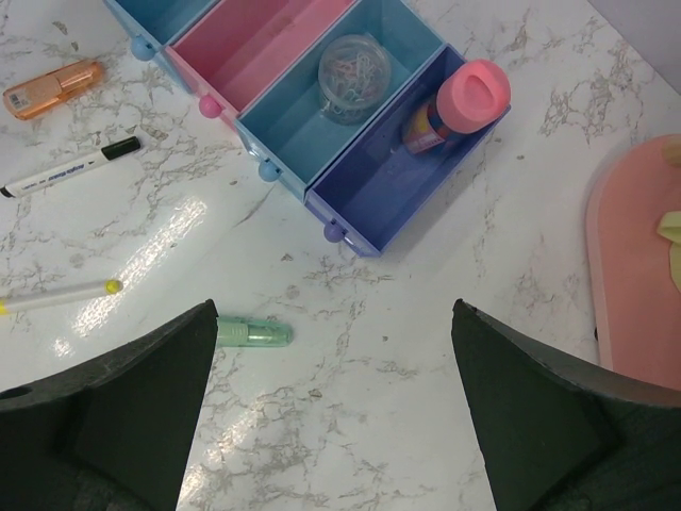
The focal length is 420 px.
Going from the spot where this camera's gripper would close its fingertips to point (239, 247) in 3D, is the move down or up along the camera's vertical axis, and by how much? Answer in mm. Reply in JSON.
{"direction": "up", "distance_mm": 29}

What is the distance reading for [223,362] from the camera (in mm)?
377

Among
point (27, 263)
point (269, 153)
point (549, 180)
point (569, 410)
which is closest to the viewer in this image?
point (569, 410)

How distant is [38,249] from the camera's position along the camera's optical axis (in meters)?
0.368

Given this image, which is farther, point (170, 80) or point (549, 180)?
point (549, 180)

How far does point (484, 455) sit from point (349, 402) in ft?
0.918

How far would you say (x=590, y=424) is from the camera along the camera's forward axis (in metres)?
0.069

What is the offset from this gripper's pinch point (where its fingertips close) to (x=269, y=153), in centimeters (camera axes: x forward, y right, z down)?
(16.1, -4.9, -9.7)

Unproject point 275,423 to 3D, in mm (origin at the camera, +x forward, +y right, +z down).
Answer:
(379, -58, 152)

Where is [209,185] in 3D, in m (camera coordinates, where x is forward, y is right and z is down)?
(0.382, -0.119, -0.065)

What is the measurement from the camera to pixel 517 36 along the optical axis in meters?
0.414

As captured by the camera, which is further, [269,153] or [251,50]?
[251,50]

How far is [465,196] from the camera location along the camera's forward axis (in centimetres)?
40.2

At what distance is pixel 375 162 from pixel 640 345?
299 mm

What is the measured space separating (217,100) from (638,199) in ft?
1.261

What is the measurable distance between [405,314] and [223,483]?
226 mm

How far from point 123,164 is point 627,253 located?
1.545 feet

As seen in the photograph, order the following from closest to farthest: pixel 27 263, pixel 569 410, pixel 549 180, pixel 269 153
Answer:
pixel 569 410
pixel 269 153
pixel 27 263
pixel 549 180

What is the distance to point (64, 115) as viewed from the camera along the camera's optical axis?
0.374m

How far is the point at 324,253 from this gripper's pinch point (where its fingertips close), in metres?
0.241

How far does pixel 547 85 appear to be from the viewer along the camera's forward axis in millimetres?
414

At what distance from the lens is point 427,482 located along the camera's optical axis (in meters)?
0.389

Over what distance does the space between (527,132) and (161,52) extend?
0.339 metres

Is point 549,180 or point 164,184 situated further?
point 549,180

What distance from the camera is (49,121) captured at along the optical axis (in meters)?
0.372

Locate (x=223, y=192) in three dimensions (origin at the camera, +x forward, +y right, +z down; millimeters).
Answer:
(383, -106, -59)

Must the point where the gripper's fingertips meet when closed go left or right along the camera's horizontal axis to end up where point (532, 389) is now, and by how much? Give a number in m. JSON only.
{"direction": "right", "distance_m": 0.044}
